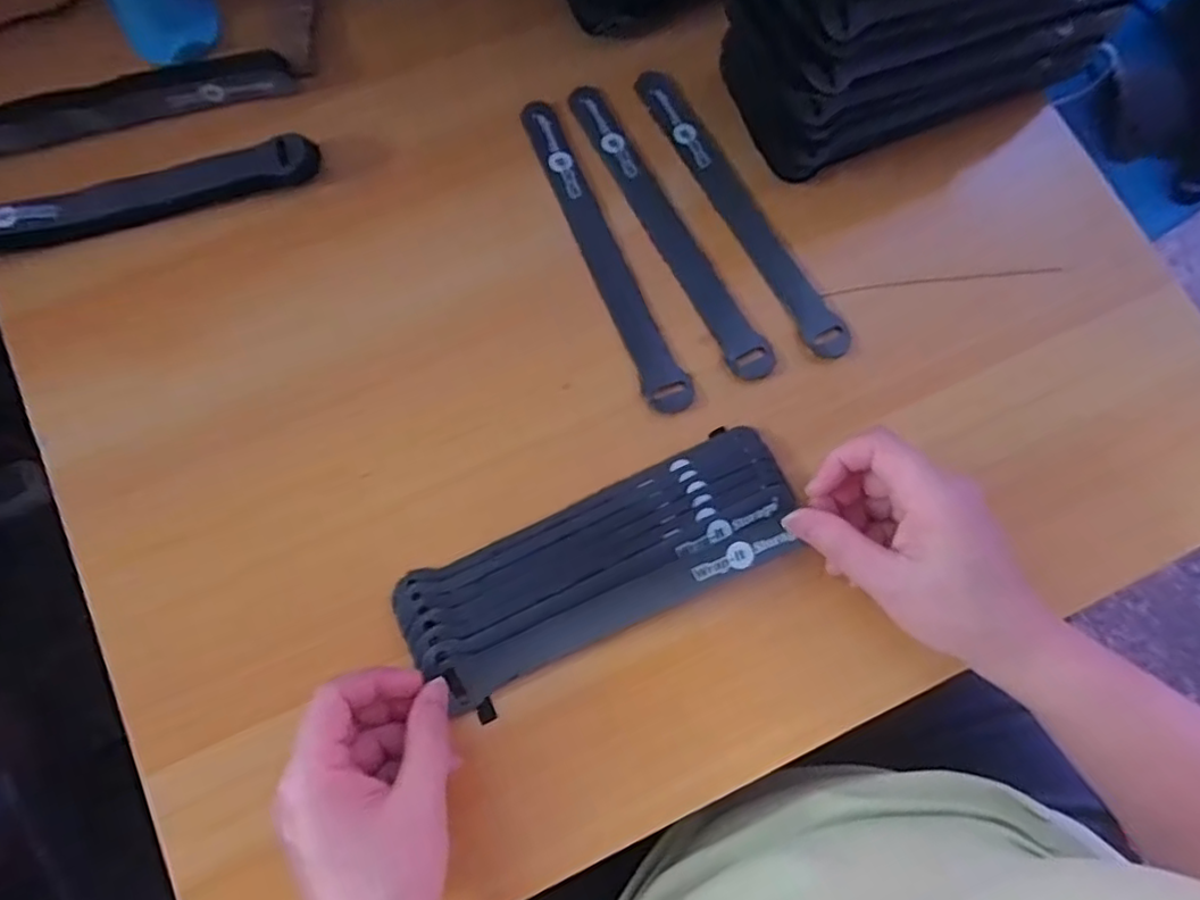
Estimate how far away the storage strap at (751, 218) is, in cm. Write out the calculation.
Edge pixels: (643, 72), (841, 356)
Actual size ≈ 19.4 cm
Size in the image = √((841 - 643)² + (356 - 72)²) = 346 px
Focal length ≈ 700 px
Distance = focal length × actual size / size in the image = 700 × 19.4 / 346 = 39.2 cm
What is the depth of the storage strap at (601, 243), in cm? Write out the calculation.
Edge pixels: (526, 106), (679, 411)
Actual size ≈ 19.0 cm
Size in the image = √((679 - 526)² + (411 - 106)²) = 341 px
Distance = focal length × actual size / size in the image = 700 × 19.0 / 341 = 39.0 cm
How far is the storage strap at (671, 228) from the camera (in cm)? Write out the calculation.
Edge pixels: (572, 91), (763, 377)
Actual size ≈ 19.5 cm
Size in the image = √((763 - 572)² + (377 - 91)²) = 344 px
Distance = focal length × actual size / size in the image = 700 × 19.5 / 344 = 39.7 cm
